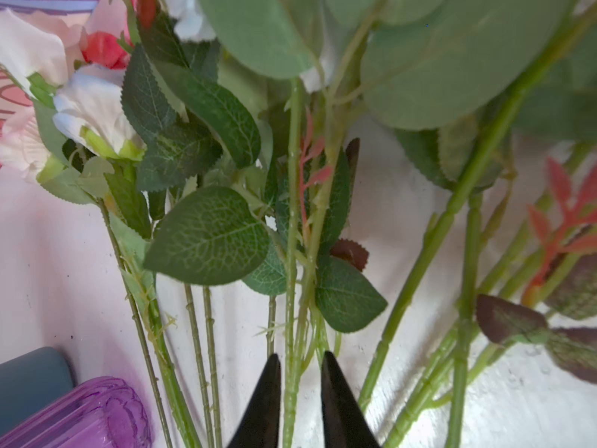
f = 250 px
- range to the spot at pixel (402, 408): 12.5 centimetres.
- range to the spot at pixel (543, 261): 8.3 centimetres.
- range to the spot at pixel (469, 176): 8.7 centimetres.
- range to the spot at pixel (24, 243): 36.7 centimetres.
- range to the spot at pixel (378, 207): 13.5 centimetres.
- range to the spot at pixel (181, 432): 20.0 centimetres.
